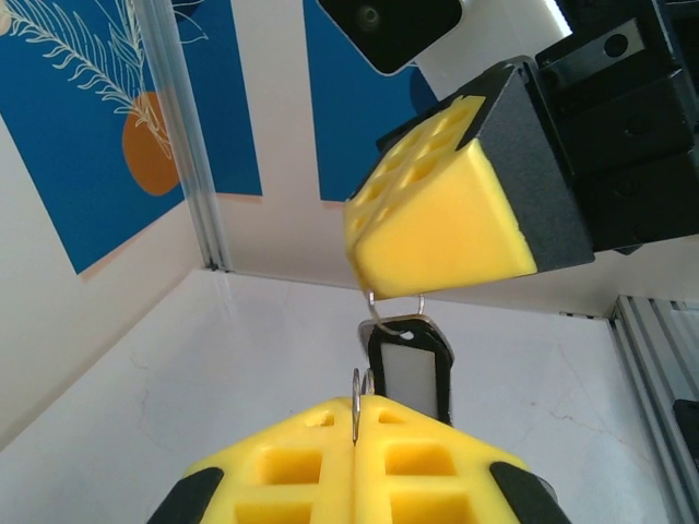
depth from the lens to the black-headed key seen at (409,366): 0.111 m
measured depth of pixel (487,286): 0.739 m
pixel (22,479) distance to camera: 0.463 m
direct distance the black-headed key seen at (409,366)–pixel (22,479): 0.553 m
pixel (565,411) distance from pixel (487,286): 0.273 m
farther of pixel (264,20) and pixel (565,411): Pixel (264,20)
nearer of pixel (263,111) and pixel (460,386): Pixel (460,386)
